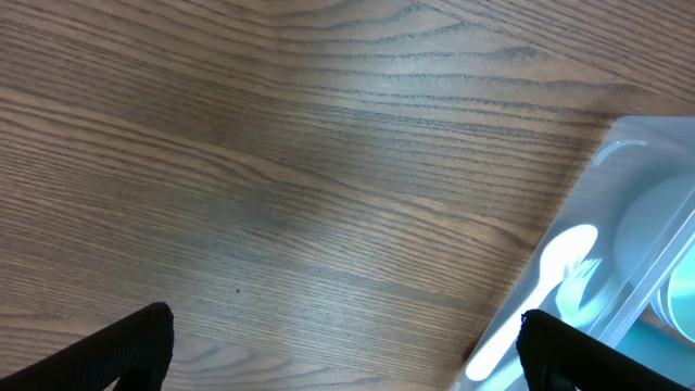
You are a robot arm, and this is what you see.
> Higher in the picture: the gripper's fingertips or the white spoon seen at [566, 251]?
The white spoon seen at [566, 251].
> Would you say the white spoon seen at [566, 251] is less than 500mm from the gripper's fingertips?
Yes.
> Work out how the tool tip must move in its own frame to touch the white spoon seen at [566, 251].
Right by 167mm, down by 84mm and forward by 153mm.
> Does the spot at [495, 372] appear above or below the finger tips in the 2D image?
Below.
